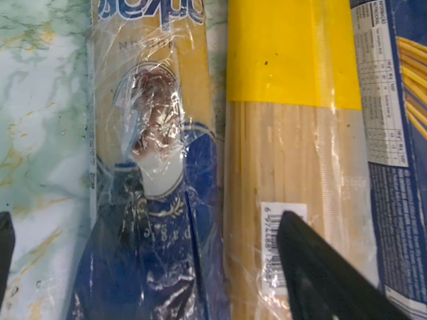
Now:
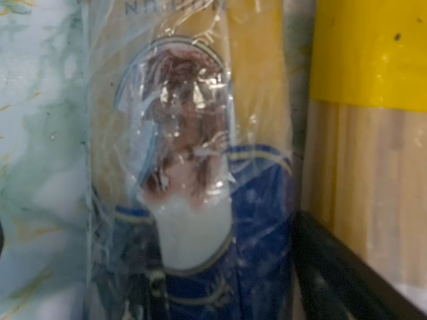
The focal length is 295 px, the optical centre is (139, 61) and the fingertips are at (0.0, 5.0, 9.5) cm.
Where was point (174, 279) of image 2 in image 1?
[151, 202]
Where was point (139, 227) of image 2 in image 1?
[130, 173]
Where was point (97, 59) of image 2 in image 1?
[102, 76]
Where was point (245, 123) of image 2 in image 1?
[188, 110]
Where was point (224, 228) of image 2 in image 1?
[179, 170]
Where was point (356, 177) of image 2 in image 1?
[251, 142]
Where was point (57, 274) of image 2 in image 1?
[65, 232]
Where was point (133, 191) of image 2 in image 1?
[126, 152]
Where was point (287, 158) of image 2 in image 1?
[212, 132]
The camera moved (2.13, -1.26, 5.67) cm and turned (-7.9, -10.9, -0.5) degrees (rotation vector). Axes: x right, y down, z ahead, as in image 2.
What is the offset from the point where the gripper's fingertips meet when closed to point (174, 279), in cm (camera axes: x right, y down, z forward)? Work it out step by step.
Match in image 1: (151, 202)
Lens distortion: small
Corrected for the turn = (151, 202) rotated by (7.9, 10.9, 0.5) degrees = (205, 158)
Disparity in y = 158 − 279 = -121 px
Pixels from centre = 158 − 61 = 97 px
Depth = (focal length × move down − pixels from centre × move ahead) ÷ disparity = (295 × (-1.26) − 97 × 5.67) ÷ (-121) = (-371.7 − 549.99) ÷ (-121) = -921.69 ÷ (-121) = 7.6 cm
Right of the camera ≈ 0.9 cm
Down from the camera ≈ 5.3 cm
From the fingertips = (right, down, depth) − fingertips = (0.9, 5.3, 7.6) − (0.0, 5.0, 9.5) = (0.9, 0.3, -1.9) cm
Is that point where the fingertips would close? yes
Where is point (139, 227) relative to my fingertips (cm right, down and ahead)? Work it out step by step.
Match in image 1: (130, 173)
Lens distortion: small
Corrected for the turn = (130, 173) rotated by (7.9, 10.9, 0.5) degrees = (185, 130)
Disparity in y = 130 − 227 = -97 px
Pixels from centre = 130 − 61 = 69 px
Depth = (focal length × move down − pixels from centre × move ahead) ÷ disparity = (295 × (-1.26) − 69 × 5.67) ÷ (-97) = (-371.7 − 391.23) ÷ (-97) = -762.93 ÷ (-97) = 7.9 cm
Right of the camera ≈ 0.0 cm
Down from the camera ≈ 4.2 cm
From the fingertips = (right, down, depth) − fingertips = (0.0, 4.2, 7.9) − (0.0, 5.0, 9.5) = (0.0, -0.8, -1.6) cm
Is that point where the fingertips would close? maybe
